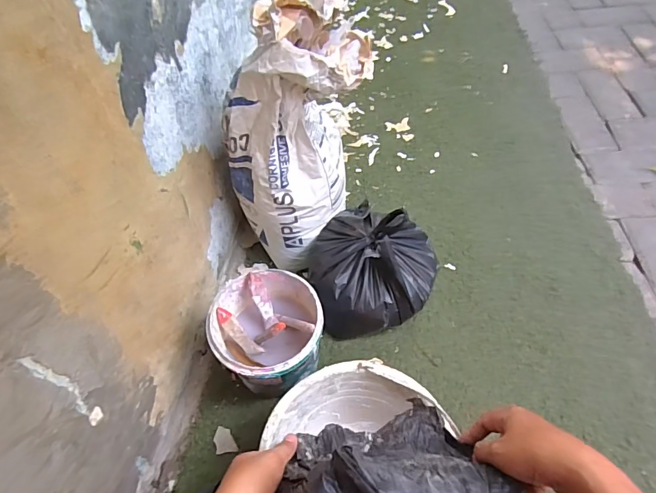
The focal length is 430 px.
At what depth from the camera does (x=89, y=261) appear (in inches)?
18.73

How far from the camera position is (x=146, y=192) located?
1.870 feet

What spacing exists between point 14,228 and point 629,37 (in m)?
1.728

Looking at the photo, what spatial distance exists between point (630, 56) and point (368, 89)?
0.831m

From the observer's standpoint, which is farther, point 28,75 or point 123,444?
point 123,444

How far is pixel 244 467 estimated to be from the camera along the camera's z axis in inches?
16.35

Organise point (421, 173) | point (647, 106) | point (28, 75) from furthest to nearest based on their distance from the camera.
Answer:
point (647, 106)
point (421, 173)
point (28, 75)

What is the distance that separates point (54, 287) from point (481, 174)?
0.892 meters

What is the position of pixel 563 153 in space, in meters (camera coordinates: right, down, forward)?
(0.596, -0.236, 1.089)

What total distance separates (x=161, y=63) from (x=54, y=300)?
1.094ft

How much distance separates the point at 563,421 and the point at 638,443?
0.364ft

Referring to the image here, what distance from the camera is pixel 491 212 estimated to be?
3.129ft

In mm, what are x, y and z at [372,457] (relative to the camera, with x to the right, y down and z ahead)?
(45, 215, 438)

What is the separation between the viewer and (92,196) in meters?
0.467

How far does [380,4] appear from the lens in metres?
1.521

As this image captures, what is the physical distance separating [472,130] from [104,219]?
3.032ft

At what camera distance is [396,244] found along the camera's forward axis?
0.730 metres

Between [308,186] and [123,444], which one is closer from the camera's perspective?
[123,444]

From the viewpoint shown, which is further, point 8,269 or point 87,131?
point 87,131

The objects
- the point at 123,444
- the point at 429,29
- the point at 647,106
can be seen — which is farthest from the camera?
the point at 429,29

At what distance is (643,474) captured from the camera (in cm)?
64.6

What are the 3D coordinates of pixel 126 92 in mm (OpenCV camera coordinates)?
(-237, -182, 508)

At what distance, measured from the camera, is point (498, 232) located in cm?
92.3
